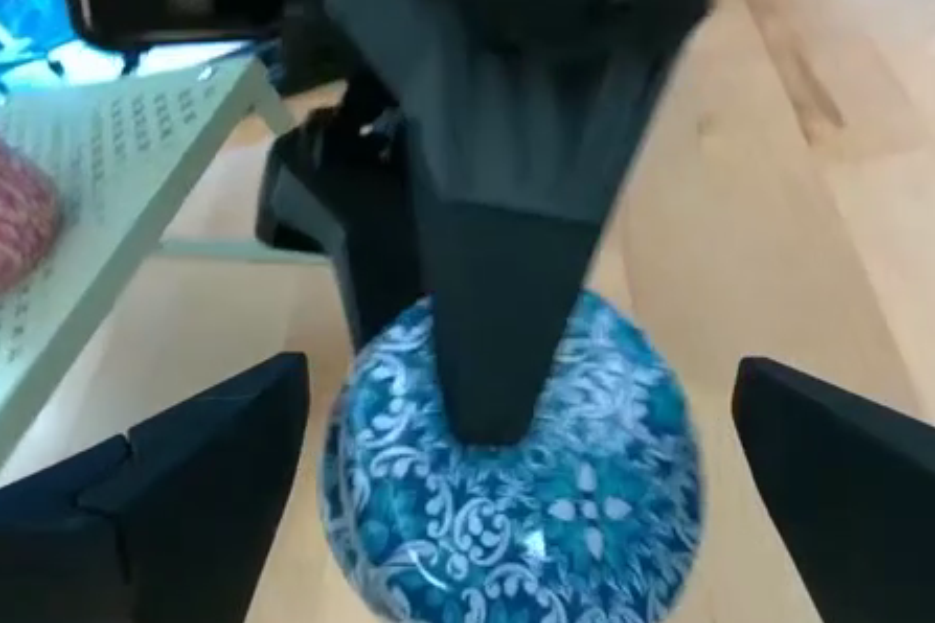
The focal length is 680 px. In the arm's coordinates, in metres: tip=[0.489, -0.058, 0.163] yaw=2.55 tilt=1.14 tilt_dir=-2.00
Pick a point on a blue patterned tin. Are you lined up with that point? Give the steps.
Blue patterned tin: at (511, 458)
Spot straight below the gripper: (518, 384)
Gap right in the picture ≈ -0.002 m
Gap up in the picture ≈ -0.013 m
Picture right, in the arm's axes = (cos(yaw), sin(yaw)) = (cos(2.55), sin(2.55)) = (-0.830, 0.558)
Picture up, in the arm's axes = (-sin(yaw), cos(yaw)) = (-0.558, -0.830)
Move = gap right × picture right + gap up × picture up = -0.002 × (-0.830, 0.558) + (-0.013) × (-0.558, -0.830) = (0.009, 0.010) m
Goal = tip + move = (0.489, -0.058) + (0.009, 0.010) = (0.498, -0.048) m
Length of the move = √(0.009² + 0.010²) = 0.013 m
Lined up (within 0.02 m)? 0.013 < 0.02, so yes
